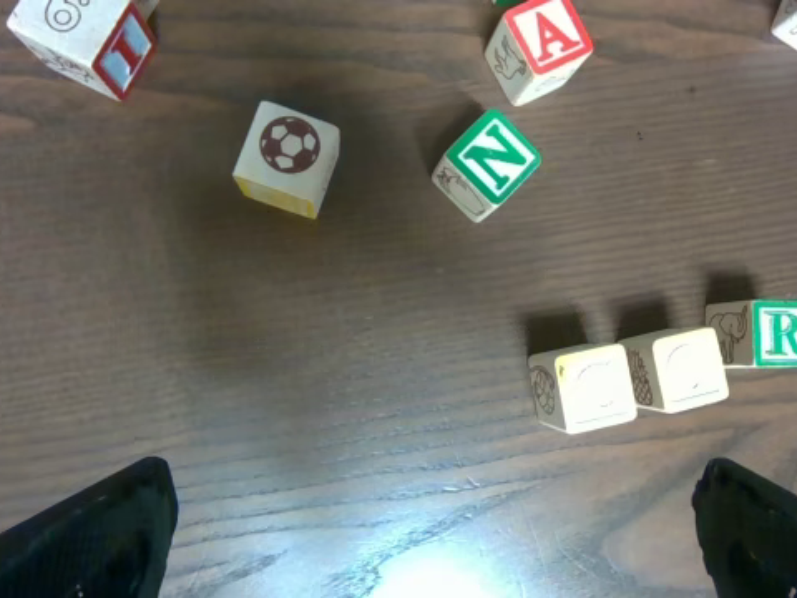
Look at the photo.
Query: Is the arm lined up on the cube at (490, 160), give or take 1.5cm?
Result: nope
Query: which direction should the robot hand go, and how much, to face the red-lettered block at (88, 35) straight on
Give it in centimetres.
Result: 11.8cm left, 7.3cm up
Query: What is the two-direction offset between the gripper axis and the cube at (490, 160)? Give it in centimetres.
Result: 2.3cm right, 2.9cm up
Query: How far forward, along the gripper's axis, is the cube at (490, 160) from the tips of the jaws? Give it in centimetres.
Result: 13.9cm
